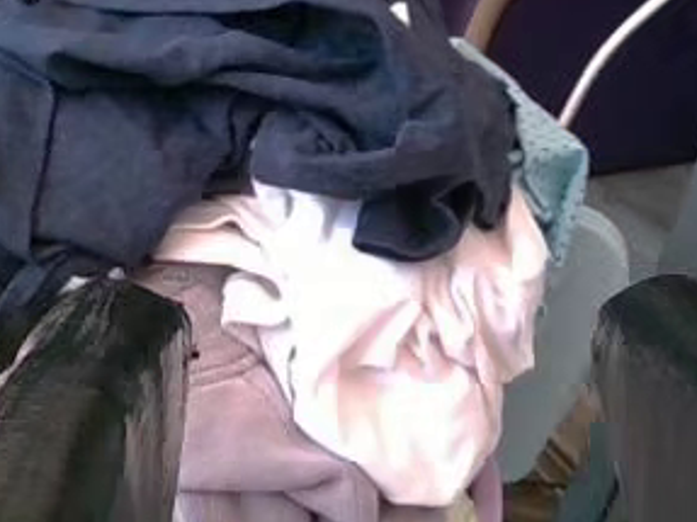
pixel (586, 270) farther than pixel (142, 362) by (centimeters): 46
pixel (280, 486) distance to camera (centimeters): 32
pixel (346, 326) depth beyond pixel (618, 345) (centimeters): 23
pixel (91, 42) vs pixel (122, 321) closest: pixel (122, 321)
line length pixel (91, 42) to pixel (142, 362) (centimeters): 28
Distance (pixel (280, 486), pixel (586, 270)) (centimeters): 28
